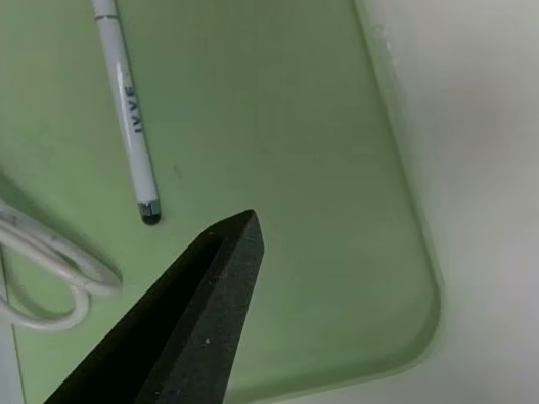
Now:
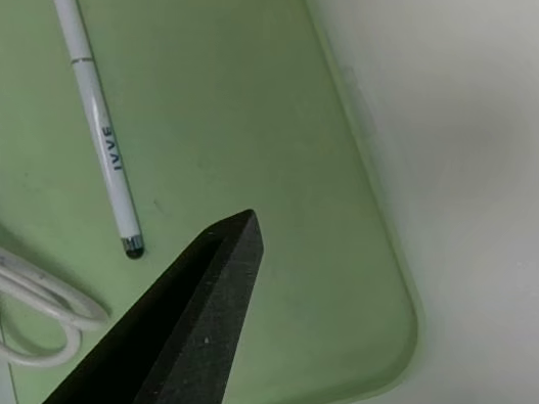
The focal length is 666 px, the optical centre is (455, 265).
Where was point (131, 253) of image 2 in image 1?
[147, 218]
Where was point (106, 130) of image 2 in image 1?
[129, 90]
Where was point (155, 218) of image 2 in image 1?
[174, 184]
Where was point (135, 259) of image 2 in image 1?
[151, 225]
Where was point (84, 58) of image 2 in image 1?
[109, 16]
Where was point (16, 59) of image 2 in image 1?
[37, 13]
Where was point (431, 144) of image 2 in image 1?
[462, 124]
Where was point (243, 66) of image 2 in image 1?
[274, 34]
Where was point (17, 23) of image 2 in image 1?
out of view
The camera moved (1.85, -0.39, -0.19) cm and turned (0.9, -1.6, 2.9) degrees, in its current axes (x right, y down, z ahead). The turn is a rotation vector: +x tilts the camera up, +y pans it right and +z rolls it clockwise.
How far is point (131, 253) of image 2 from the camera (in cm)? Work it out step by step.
Same point in image 1: (147, 218)
Lens distortion: small
Corrected for the turn = (147, 218) rotated by (-0.9, 1.6, -2.9) degrees = (168, 244)
Disparity in x = 168 - 131 = 37 px
Pixels from centre = 168 - 455 = -287 px
Depth = (focal length * move right - pixels from centre * move ahead) / disparity = (666 * 1.85 - (-287) * (-0.19)) / 37 = (1232.1 - 54.53) / 37 = 1177.57 / 37 = 31.8 cm
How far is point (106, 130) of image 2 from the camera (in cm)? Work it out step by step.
Same point in image 1: (129, 90)
Lens distortion: small
Corrected for the turn = (129, 90) rotated by (-0.9, 1.6, -2.9) degrees = (145, 119)
Disparity in x = 145 - 106 = 39 px
Pixels from centre = 145 - 455 = -310 px
Depth = (focal length * move right - pixels from centre * move ahead) / disparity = (666 * 1.85 - (-310) * (-0.19)) / 39 = (1232.1 - 58.9) / 39 = 1173.2 / 39 = 30.1 cm
